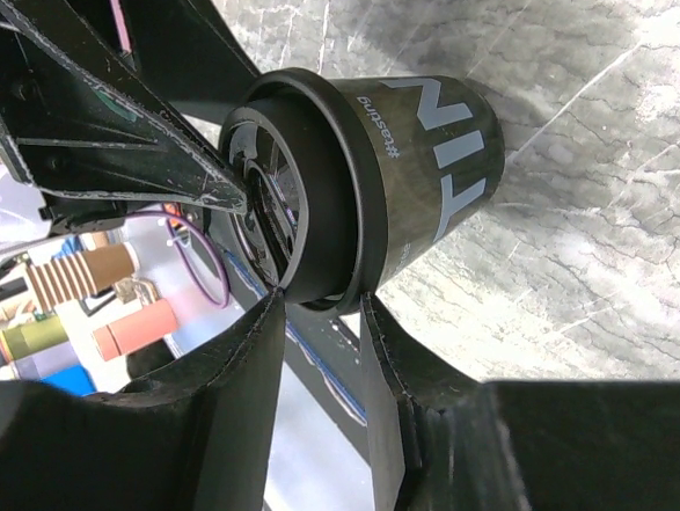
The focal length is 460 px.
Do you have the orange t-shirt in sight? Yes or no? no
Give the range difference of pixel (656, 192) relative to the black lid @ (330, 167). About 25 millimeters further away.
What depth does the camera see pixel (637, 89) at? About 152 millimeters.
